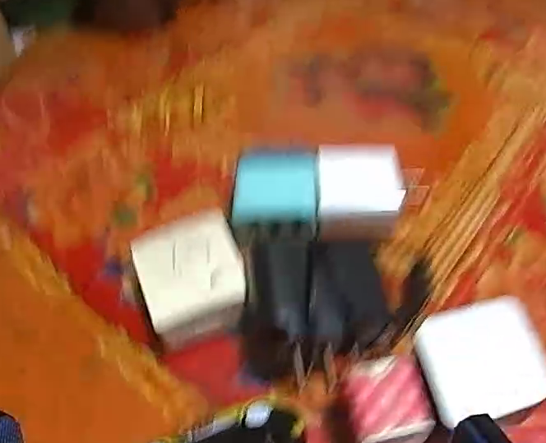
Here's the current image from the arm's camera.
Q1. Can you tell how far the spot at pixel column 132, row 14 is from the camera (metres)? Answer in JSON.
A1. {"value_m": 0.507}

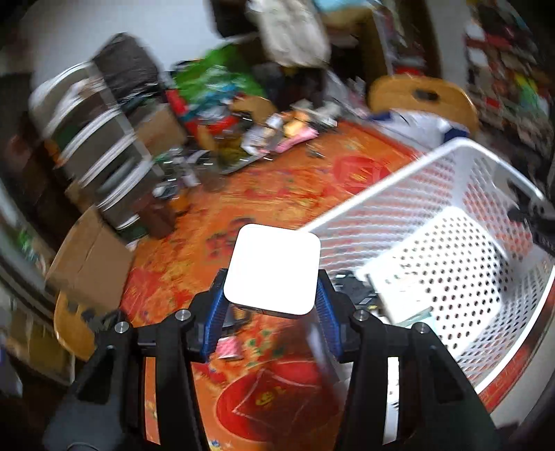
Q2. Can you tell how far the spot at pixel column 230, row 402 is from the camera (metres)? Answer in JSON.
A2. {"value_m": 0.239}

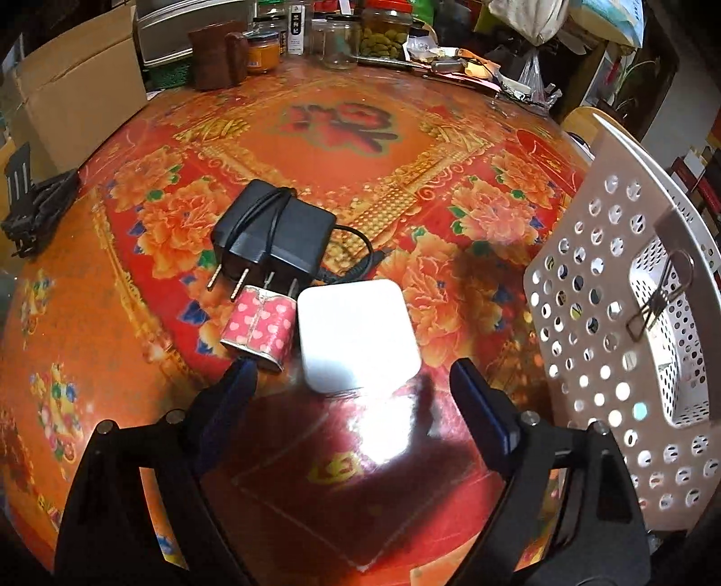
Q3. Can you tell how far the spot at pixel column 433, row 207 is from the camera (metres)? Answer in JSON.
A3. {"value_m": 0.232}

